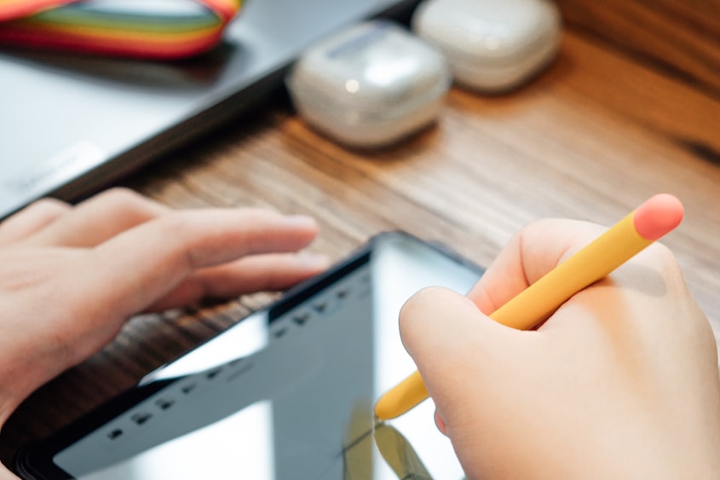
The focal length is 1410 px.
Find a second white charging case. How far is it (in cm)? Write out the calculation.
Position in the image: (369, 85)
Endpoints: (289, 90), (451, 77)
Size in the image = √((451 - 289)² + (90 - 77)²) = 163 px
Real size ≈ 6.0 cm
Distance from the camera = focal length · real size / size in the image = 1410 · 6.0 / 163 = 51.9 cm
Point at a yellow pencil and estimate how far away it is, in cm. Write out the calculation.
Position in the image: (561, 286)
Endpoints: (377, 413), (679, 201)
Size in the image = √((679 - 377)² + (413 - 201)²) = 369 px
Real size ≈ 9.2 cm
Distance from the camera = focal length · real size / size in the image = 1410 · 9.2 / 369 = 35.2 cm
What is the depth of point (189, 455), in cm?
39.9
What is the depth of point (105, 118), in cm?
50.8
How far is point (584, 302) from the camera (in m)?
0.357
